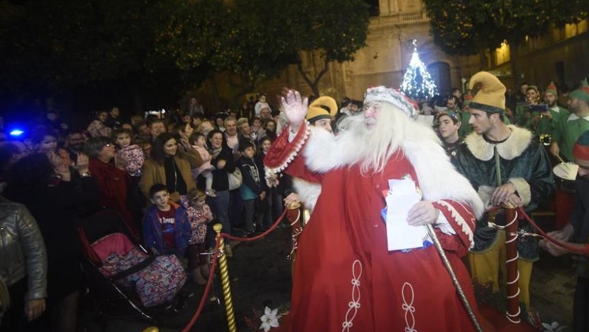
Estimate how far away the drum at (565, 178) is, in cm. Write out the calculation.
Edges: (565, 161), (565, 190)
Actual size ≈ 25.9 cm
Size in the image = 190 - 161 = 29 px
Focal length ≈ 360 px
Depth = focal length · actual size / size in the image = 360 · 25.9 / 29 = 321.5 cm
